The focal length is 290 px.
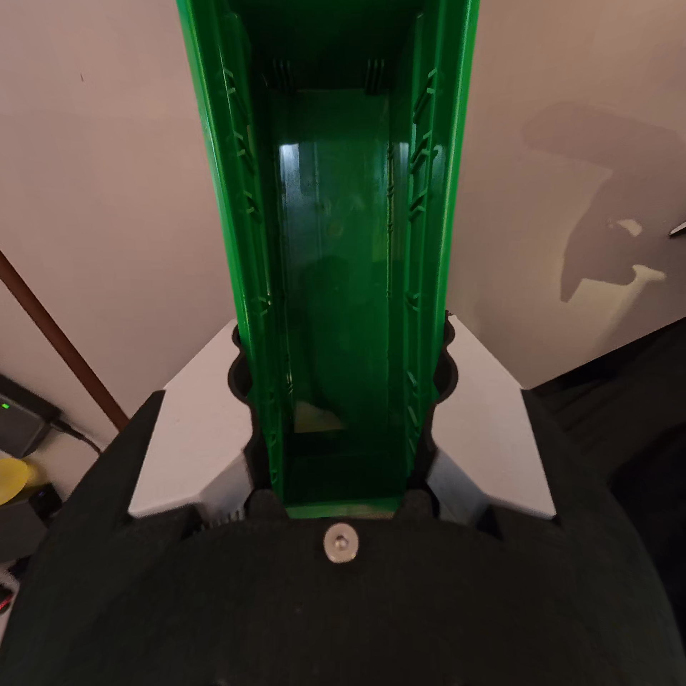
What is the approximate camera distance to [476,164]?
29.4cm

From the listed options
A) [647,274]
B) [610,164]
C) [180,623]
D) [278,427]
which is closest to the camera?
[180,623]

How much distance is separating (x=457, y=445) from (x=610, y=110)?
418 mm

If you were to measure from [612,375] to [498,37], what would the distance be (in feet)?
1.336

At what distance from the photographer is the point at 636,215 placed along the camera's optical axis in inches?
12.52

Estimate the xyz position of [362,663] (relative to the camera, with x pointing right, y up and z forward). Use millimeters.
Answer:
(3, -42, 38)

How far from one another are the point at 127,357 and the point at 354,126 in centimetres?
31.3

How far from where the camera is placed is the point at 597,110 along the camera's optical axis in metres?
0.290

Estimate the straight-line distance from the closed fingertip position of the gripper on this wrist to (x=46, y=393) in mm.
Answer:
363

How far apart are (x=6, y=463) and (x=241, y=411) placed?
0.418 m

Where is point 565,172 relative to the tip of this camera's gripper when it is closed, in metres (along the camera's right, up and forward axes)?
(0.233, 0.164, 0.150)

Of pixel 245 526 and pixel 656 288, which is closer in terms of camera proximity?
pixel 245 526

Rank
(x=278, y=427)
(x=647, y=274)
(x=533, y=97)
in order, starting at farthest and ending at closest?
(x=647, y=274) > (x=533, y=97) > (x=278, y=427)

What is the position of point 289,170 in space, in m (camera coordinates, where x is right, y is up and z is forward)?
(-0.036, 0.115, 0.192)

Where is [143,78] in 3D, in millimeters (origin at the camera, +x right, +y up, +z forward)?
(-177, 234, 255)

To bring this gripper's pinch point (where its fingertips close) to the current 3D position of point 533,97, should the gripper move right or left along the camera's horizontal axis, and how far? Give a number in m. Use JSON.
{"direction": "right", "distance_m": 0.188}

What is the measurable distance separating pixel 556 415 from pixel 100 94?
1.984 feet

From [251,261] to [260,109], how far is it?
0.101m

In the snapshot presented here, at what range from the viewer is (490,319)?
0.333 m

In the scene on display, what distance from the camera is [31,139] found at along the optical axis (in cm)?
25.9

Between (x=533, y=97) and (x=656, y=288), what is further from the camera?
(x=656, y=288)

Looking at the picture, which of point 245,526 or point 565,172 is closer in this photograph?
point 245,526

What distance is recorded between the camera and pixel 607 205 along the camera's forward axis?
0.313m

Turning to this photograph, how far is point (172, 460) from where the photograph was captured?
67 mm

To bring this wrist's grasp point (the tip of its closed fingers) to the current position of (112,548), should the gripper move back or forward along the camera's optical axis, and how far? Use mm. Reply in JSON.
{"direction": "back", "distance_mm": 100}

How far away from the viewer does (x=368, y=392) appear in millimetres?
228

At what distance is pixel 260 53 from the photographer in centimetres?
16.1
